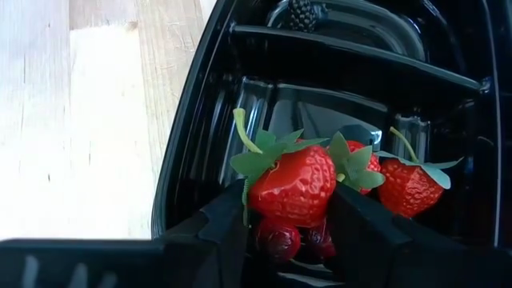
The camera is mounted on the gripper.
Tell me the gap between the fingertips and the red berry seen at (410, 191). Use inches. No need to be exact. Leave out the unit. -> 3
